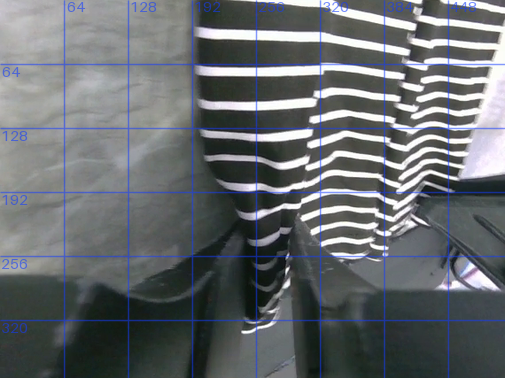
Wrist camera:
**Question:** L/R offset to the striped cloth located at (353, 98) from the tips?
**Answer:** 3.7 centimeters to the right.

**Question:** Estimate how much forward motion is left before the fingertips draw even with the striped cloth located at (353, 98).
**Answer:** Roughly 4.6 centimeters.

